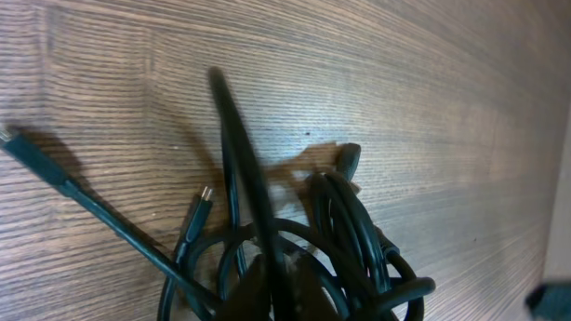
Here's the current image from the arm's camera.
Input: Which has the lower depth value, the point at (x=311, y=220) or the point at (x=508, y=43)?
Output: The point at (x=311, y=220), it seems.
Input: Range to the point at (x=133, y=157)? A rough figure will do.
Output: Its depth is about 13 centimetres.
Input: Range to the point at (x=73, y=157)? A rough figure will do.
Output: Maybe 12 centimetres.
Input: Please tell me the depth of the point at (x=75, y=140) as seen from the camera. A rough figure will do.
Output: Maybe 12 centimetres.
Input: Is the point at (x=126, y=242) less than 30 centimetres out from the lens?
Output: yes
Input: how far away is the point at (x=98, y=209) from the camera in this shot
A rough figure will do.
Output: I'd say 12 centimetres.
